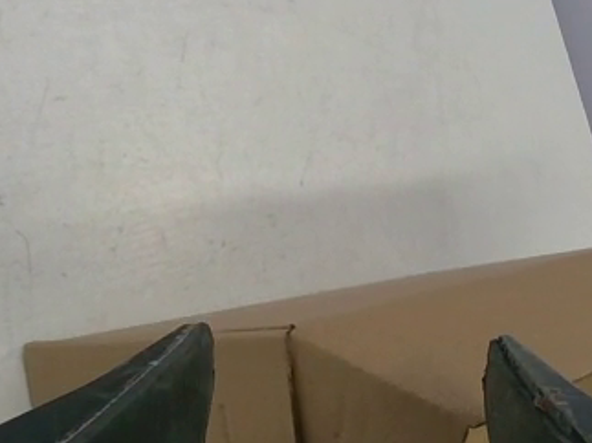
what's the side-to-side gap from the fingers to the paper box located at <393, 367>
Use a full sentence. The sideways correction needed to align the end effector with the paper box located at <393, 367> is 10mm right.
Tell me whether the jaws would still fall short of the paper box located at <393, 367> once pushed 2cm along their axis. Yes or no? no
